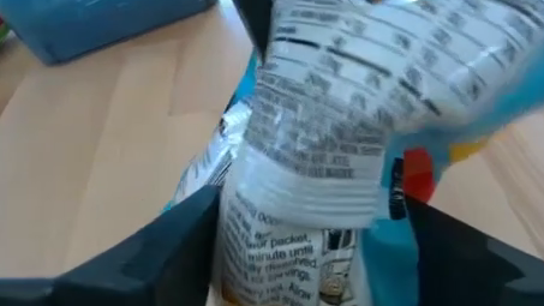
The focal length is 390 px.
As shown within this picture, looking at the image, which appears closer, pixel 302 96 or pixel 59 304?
pixel 59 304

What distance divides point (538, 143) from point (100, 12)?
0.336m

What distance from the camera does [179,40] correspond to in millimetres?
339

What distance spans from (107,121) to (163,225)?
0.742 ft

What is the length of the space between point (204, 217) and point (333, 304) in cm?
3.2

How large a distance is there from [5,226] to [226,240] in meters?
0.208

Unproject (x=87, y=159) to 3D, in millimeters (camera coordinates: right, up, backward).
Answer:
(-124, -4, -257)

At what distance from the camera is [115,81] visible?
12.24 inches

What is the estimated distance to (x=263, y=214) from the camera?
0.251 ft

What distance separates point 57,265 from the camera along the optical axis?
8.20 inches

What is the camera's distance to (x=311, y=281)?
79mm

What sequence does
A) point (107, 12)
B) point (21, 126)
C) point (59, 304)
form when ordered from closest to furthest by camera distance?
1. point (59, 304)
2. point (21, 126)
3. point (107, 12)

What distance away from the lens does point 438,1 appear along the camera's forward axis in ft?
0.239

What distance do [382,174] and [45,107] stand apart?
30.3cm

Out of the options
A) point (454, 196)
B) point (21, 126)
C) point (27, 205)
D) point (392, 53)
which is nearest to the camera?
point (392, 53)

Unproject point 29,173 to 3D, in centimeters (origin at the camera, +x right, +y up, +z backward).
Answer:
(-16.3, -1.4, -25.5)

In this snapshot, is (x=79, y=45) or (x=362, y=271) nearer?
(x=362, y=271)

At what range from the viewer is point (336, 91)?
0.230ft

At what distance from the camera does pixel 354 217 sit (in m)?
0.076

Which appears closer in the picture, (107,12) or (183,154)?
(183,154)

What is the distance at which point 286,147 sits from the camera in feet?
0.245

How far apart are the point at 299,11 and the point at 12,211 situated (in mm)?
237

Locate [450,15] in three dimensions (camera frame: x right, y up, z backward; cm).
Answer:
(3.3, 2.6, -7.1)
